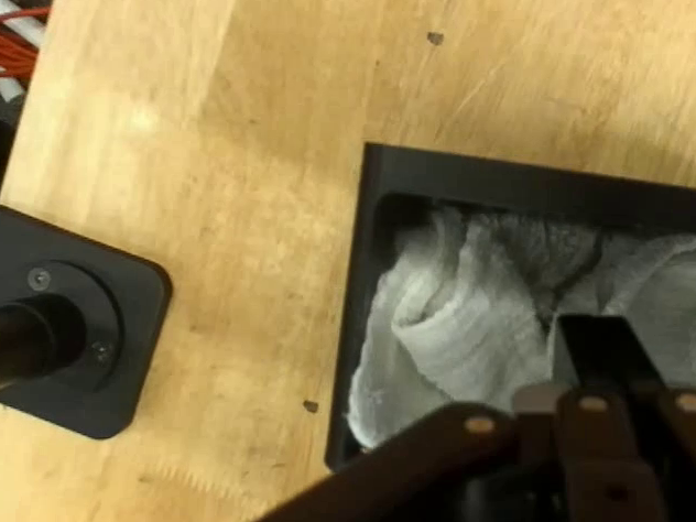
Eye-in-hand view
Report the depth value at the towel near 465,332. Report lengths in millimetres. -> 202
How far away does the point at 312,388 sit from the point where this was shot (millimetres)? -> 331
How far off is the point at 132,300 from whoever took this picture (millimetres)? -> 335
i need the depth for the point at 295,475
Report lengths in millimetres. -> 336
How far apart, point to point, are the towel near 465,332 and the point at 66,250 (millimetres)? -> 197
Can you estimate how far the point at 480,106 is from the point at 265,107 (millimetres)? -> 84
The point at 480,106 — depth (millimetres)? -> 305
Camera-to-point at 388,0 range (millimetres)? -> 309
